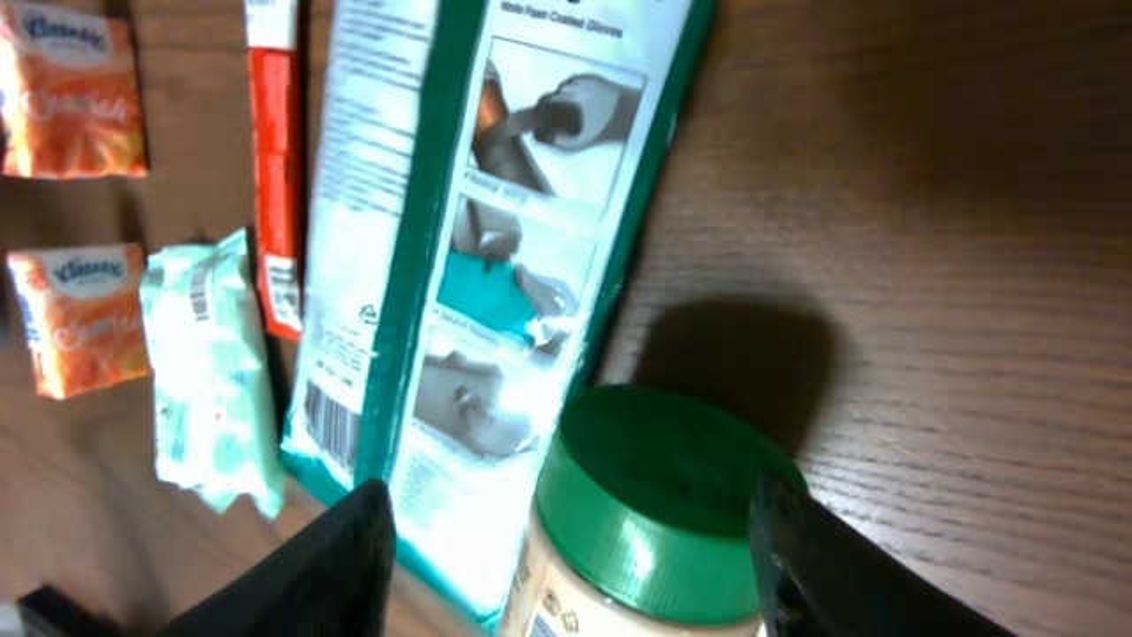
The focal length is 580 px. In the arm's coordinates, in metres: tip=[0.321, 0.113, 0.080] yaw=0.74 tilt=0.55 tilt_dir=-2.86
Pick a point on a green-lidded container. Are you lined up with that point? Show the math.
Green-lidded container: pixel (658, 460)
Spot straight below the gripper: (695, 391)
Error right in the picture ≈ 0.000 m
Error up in the picture ≈ -0.009 m
Picture right, in the arm's axes = (cos(yaw), sin(yaw)) = (cos(0.74), sin(0.74)) = (0.738, 0.674)
Picture up, in the arm's axes = (-sin(yaw), cos(yaw)) = (-0.674, 0.738)
Move = error right × picture right + error up × picture up = 0.000 × (0.738, 0.674) + (-0.009) × (-0.674, 0.738) = (0.006, -0.007) m
New position = tip + move = (0.321, 0.113) + (0.006, -0.007) = (0.327, 0.106) m
Length of the move = √(0.006² + (-0.007)²) = 0.009 m
Lined up (within 0.02 m)? 0.009 < 0.02, so yes
